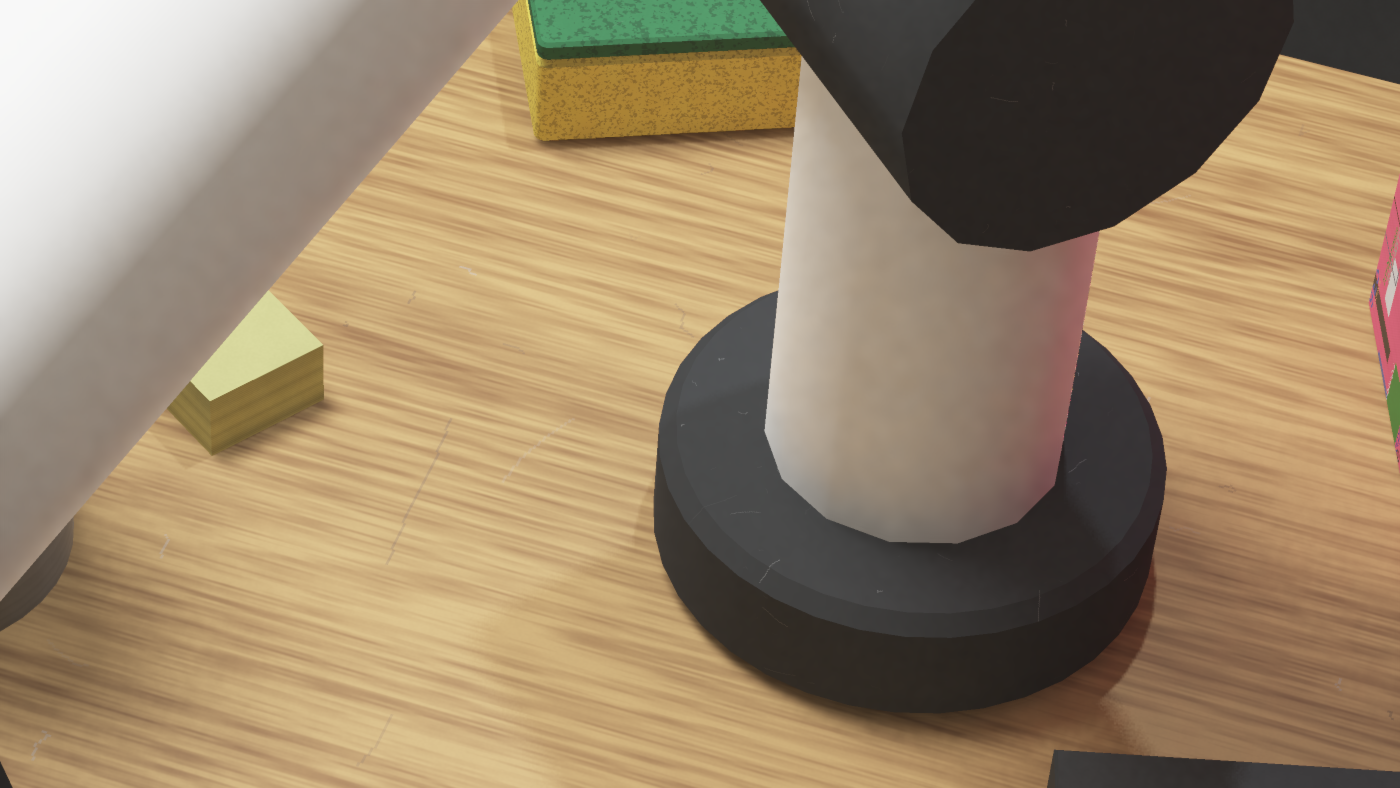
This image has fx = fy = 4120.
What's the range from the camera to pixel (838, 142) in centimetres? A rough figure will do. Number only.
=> 90
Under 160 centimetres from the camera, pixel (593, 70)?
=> Yes
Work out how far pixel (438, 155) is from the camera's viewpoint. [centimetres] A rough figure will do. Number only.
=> 111
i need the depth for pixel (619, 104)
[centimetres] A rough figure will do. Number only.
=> 110
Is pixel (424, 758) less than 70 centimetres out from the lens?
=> No
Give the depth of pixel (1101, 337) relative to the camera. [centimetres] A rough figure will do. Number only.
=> 107
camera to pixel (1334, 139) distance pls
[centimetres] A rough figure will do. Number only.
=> 113
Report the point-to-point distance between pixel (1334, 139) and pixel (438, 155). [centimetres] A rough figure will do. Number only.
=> 25
